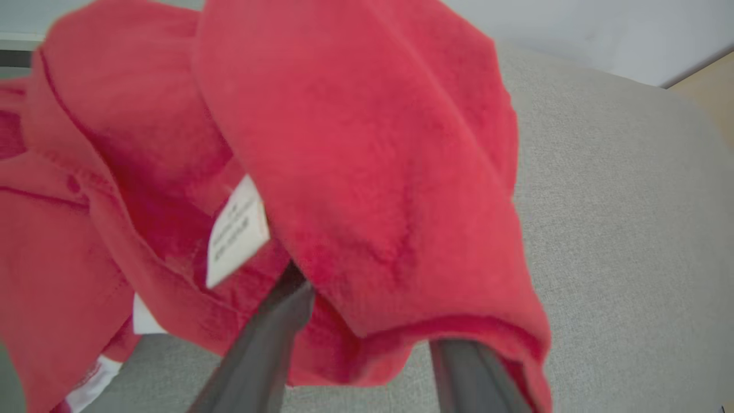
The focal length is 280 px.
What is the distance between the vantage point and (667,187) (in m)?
0.260

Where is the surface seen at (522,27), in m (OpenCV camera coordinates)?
(0.271, -0.349, 0.467)

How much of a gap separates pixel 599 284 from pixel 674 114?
1.023ft

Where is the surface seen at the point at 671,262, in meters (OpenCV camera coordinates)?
(0.264, 0.029, 0.227)

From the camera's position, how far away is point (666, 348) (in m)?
0.198

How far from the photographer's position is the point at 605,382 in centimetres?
17.5

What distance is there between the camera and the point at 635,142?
27.1 cm

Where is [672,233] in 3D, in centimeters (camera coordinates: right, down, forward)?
(28.0, 0.4, 24.0)

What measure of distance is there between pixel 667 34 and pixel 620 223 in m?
0.540

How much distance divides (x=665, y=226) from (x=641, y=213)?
0.104 ft

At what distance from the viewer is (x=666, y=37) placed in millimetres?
468

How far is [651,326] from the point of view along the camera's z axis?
20.0 centimetres

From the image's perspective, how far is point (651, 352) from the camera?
0.193m

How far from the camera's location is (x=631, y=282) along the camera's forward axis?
20.7 centimetres

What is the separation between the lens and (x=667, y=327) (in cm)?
20.4
